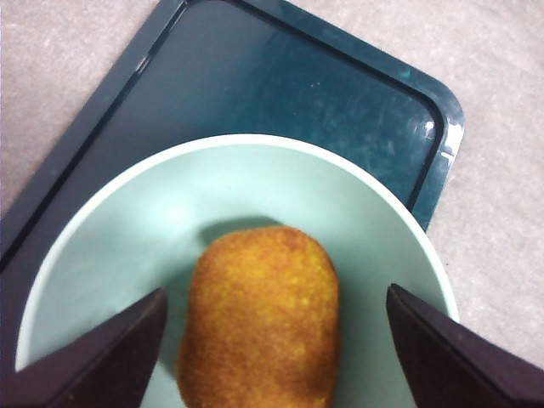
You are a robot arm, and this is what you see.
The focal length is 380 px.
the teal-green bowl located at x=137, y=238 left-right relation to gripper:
left
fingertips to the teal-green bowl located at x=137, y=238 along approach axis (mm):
21
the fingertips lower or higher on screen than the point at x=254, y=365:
higher
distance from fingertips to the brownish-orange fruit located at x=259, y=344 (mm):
16
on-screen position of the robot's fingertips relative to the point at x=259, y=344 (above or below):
above
